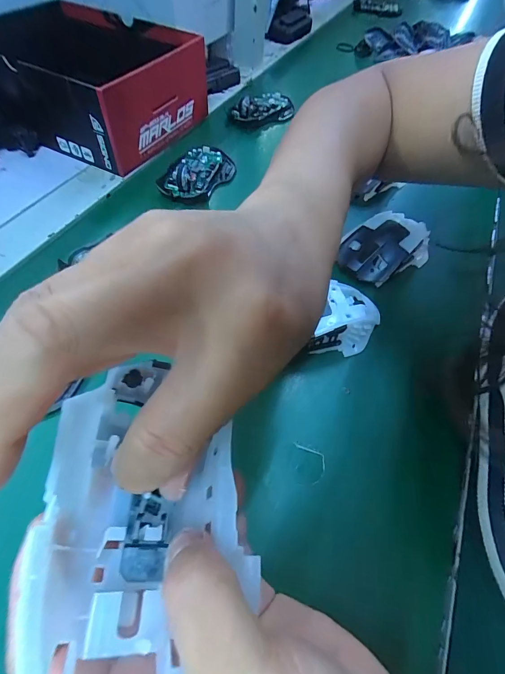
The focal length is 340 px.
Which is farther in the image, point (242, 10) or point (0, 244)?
point (242, 10)

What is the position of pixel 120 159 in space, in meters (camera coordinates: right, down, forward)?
(-0.147, -0.198, 0.383)

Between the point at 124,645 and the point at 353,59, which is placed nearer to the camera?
the point at 124,645

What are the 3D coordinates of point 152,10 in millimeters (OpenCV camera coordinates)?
(-133, -434, 455)

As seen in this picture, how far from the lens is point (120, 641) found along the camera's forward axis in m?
0.10

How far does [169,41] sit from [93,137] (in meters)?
0.19

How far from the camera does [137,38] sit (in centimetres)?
46.6

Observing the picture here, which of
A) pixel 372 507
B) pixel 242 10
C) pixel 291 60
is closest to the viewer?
pixel 372 507

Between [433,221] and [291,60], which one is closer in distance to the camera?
[433,221]

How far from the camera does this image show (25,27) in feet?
1.77

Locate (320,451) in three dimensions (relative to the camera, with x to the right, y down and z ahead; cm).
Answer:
(4.8, 8.0, 23.8)

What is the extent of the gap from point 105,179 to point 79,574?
399mm

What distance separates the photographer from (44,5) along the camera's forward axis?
493mm

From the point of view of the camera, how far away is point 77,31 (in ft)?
1.67

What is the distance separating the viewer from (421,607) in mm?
202

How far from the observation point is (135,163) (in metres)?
0.40

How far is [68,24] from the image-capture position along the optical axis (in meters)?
0.51

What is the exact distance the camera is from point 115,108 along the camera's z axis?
1.131ft

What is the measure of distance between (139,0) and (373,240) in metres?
0.46

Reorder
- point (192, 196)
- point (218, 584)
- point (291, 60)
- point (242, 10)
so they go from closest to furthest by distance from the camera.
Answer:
point (218, 584) → point (192, 196) → point (242, 10) → point (291, 60)

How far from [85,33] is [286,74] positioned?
1.177ft

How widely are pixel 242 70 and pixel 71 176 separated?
1.201 feet

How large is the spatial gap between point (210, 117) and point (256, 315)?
0.49 metres
